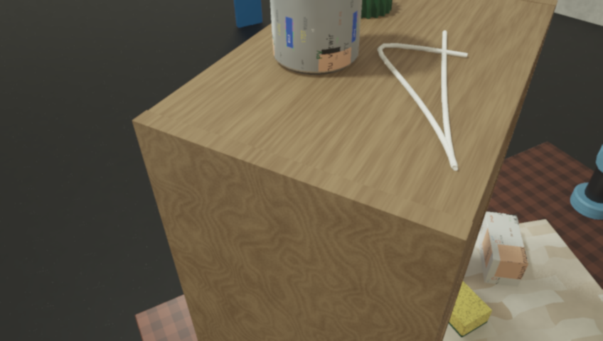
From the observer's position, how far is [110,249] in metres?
1.83

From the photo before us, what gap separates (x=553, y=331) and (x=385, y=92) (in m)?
0.75

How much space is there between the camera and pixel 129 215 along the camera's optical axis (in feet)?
6.46

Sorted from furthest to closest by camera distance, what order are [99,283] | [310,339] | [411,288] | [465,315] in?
1. [99,283]
2. [465,315]
3. [310,339]
4. [411,288]

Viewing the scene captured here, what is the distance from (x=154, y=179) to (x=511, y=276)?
80.2 centimetres

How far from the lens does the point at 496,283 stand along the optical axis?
3.096ft

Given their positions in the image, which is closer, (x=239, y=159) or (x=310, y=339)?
(x=239, y=159)

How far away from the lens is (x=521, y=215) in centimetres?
109.0

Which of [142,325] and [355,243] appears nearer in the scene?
[355,243]

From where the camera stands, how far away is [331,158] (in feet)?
0.91

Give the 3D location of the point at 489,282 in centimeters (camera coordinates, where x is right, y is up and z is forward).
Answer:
(37.3, -22.2, 94.6)

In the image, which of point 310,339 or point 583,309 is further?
point 583,309

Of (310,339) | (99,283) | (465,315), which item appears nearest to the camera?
(310,339)

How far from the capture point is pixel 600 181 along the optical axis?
3.405 feet

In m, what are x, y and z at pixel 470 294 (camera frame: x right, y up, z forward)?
(0.313, -0.230, 0.883)

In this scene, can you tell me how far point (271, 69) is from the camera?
14.13 inches

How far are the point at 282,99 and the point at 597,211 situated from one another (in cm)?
100.2

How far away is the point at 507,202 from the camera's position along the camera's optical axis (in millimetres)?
1123

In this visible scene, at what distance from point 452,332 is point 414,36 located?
64.7 cm

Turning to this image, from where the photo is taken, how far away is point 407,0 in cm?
45.8

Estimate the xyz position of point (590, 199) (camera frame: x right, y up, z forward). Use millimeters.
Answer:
(651, -67, 1075)

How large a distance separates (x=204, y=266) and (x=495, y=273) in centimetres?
71.9

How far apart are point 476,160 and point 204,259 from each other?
8.54 inches
